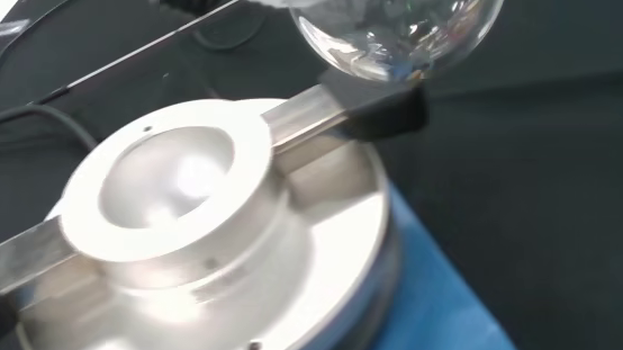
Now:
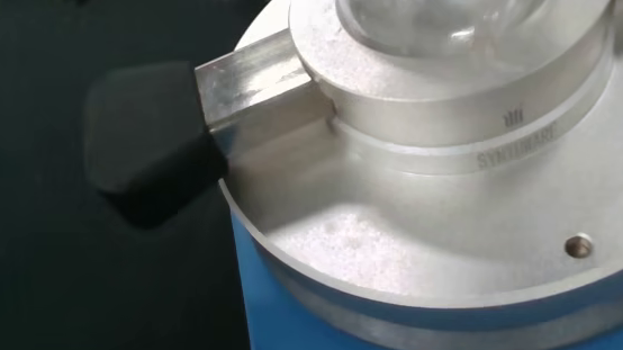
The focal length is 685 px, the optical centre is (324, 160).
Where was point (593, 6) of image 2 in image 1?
[253, 185]
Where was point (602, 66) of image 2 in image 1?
[277, 221]
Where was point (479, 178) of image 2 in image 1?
[199, 308]
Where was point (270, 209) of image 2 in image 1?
[55, 347]
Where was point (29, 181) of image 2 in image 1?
out of view
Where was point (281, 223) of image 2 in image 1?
out of view
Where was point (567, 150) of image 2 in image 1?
[257, 281]
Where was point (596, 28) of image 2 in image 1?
[257, 199]
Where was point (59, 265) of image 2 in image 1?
out of view
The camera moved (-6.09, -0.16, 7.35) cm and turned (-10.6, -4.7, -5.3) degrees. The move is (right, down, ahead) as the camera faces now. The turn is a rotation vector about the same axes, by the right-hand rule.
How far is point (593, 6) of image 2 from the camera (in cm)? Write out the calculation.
In image 1: (253, 185)
Lens distortion: small
Without the rotation = (253, 185) rotated by (10.6, 4.7, 5.3) degrees = (313, 54)
Disparity in x = 313 - 593 = -280 px
Pixels from centre = 313 - 324 = -11 px
Depth = (focal length * move right - pixels from centre * move ahead) / disparity = (685 * (-6.09) - (-11) * 7.35) / (-280) = (-4171.65 - (-80.85)) / (-280) = -4090.8 / (-280) = 14.6 cm
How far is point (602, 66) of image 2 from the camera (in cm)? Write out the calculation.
In image 1: (277, 221)
Lens distortion: small
Without the rotation = (277, 221) rotated by (10.6, 4.7, 5.3) degrees = (334, 92)
Disparity in x = 334 - 602 = -268 px
Pixels from centre = 334 - 324 = 10 px
Depth = (focal length * move right - pixels from centre * move ahead) / disparity = (685 * (-6.09) - 10 * 7.35) / (-268) = (-4171.65 - 73.5) / (-268) = -4245.15 / (-268) = 15.8 cm
